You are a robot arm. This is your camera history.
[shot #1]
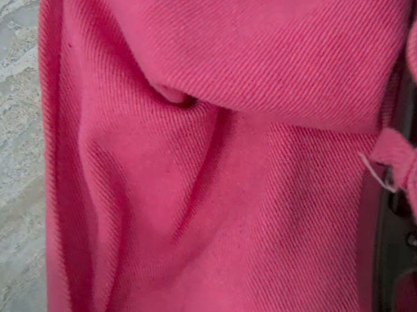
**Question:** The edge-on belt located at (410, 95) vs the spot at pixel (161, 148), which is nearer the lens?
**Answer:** edge-on belt located at (410, 95)

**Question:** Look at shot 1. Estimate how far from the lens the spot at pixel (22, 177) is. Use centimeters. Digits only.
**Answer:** 25.2

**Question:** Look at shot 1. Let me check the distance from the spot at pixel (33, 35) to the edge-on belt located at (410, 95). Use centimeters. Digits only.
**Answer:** 24.7

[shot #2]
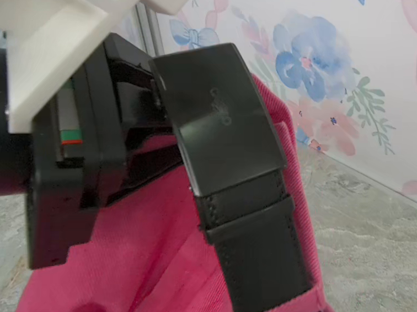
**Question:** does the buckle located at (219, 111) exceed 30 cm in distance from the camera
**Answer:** No.

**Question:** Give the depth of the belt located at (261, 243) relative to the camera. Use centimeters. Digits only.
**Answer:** 15.5

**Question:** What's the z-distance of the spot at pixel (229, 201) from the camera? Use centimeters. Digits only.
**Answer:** 15.2

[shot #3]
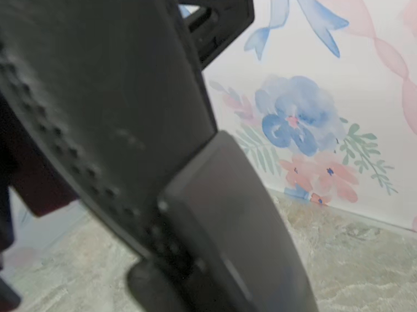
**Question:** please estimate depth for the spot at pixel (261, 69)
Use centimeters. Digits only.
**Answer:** 56.7

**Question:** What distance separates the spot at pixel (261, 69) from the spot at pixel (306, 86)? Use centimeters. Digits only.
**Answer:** 7.7

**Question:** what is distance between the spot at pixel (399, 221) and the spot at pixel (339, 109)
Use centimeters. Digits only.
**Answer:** 20.4

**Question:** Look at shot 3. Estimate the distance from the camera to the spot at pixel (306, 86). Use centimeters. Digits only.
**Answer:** 52.8

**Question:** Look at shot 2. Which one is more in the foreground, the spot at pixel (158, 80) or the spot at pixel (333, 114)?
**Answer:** spot at pixel (158, 80)

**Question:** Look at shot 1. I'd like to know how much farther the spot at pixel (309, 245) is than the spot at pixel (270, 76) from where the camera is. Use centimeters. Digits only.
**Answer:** 3.4

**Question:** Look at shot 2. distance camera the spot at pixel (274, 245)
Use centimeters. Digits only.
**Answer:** 15.5

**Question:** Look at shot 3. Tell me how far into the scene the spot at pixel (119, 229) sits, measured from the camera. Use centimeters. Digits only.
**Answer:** 5.7

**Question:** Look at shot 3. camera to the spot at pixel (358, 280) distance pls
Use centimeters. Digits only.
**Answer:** 48.6

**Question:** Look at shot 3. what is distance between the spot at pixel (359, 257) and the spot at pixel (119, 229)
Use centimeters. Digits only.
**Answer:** 52.9

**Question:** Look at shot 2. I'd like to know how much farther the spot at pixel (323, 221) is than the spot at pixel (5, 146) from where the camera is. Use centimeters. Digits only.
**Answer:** 35.9

